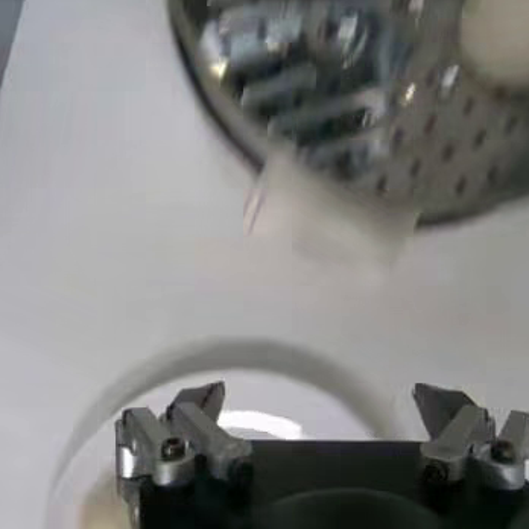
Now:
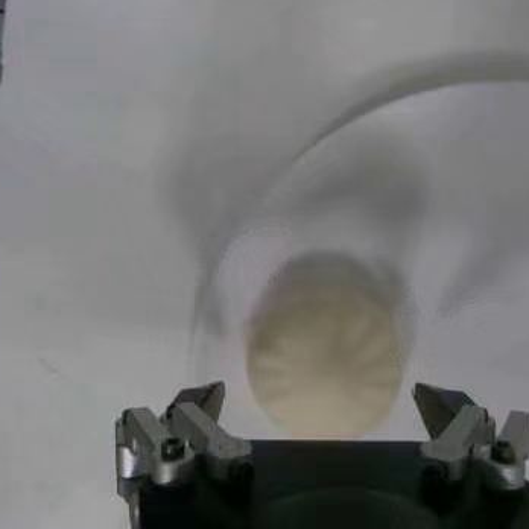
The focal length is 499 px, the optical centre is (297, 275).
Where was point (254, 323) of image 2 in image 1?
[100, 478]
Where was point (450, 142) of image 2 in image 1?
[232, 370]
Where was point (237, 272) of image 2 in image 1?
[91, 446]
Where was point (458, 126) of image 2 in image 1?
[237, 361]
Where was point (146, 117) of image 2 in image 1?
[41, 343]
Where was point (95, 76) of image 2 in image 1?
[9, 315]
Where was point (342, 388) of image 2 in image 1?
hidden
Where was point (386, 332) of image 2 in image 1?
hidden
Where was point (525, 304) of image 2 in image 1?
hidden
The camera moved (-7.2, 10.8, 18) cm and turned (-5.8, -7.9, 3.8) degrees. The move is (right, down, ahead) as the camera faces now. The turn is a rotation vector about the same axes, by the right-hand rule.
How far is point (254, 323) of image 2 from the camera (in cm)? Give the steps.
Match in image 1: (100, 478)
Lens distortion: small
Without the rotation = (100, 478) rotated by (5.8, 7.9, -3.8) degrees = (192, 424)
Disparity in y = 424 - 323 = 101 px
Pixels from centre = 424 - 275 = 149 px
Depth = (focal length * move down - pixels from centre * move ahead) / disparity = (499 * 10.8 - 149 * 18) / 101 = (5389.2 - 2682) / 101 = 2707.2 / 101 = 26.8 cm
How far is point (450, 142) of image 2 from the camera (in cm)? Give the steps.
Match in image 1: (232, 370)
Lens distortion: small
Without the rotation = (232, 370) rotated by (5.8, 7.9, -3.8) degrees = (306, 320)
Disparity in y = 320 - 142 = 178 px
Pixels from centre = 320 - 275 = 45 px
Depth = (focal length * move down - pixels from centre * move ahead) / disparity = (499 * 10.8 - 45 * 18) / 178 = (5389.2 - 810) / 178 = 4579.2 / 178 = 25.7 cm
